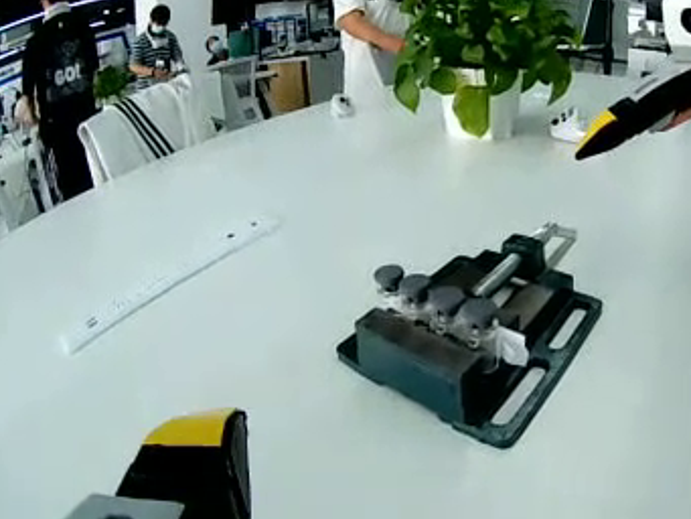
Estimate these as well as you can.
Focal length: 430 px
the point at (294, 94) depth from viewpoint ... 464.9 centimeters
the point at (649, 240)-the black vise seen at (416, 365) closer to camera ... the black vise seen at (416, 365)
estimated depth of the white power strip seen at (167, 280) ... 44.1 centimeters
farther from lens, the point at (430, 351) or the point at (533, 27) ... the point at (533, 27)
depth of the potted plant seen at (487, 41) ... 60.4 centimeters
